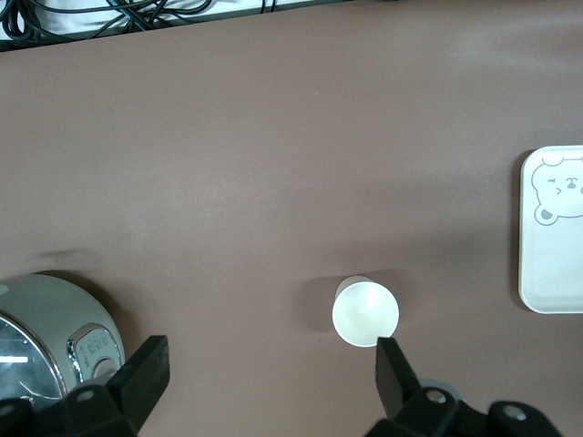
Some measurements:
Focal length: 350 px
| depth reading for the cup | 44 centimetres |
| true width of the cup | 8 centimetres |
